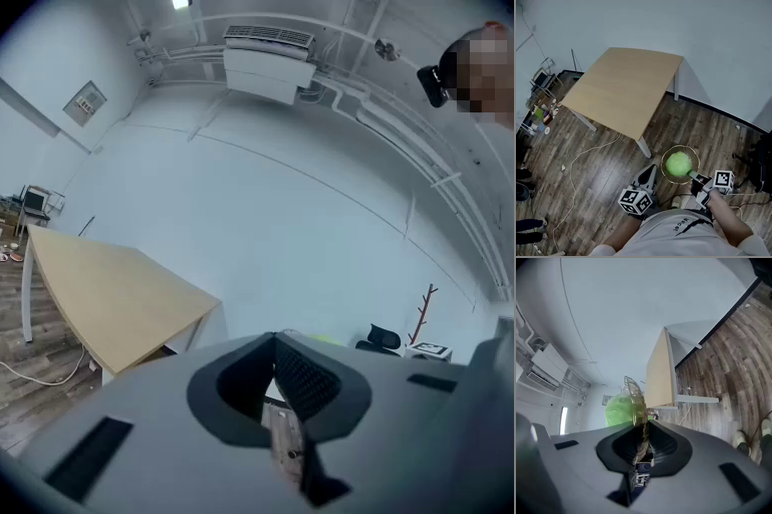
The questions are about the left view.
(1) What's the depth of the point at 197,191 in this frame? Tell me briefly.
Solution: About 4.5 feet from the camera.
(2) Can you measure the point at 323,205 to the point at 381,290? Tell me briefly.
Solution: Somewhere around 3.4 feet.
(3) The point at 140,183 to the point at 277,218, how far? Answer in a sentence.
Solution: That's roughly 5.3 feet.
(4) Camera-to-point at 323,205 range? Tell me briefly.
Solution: Maybe 4.3 feet.
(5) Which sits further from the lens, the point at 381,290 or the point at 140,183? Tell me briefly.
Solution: The point at 140,183, by depth.
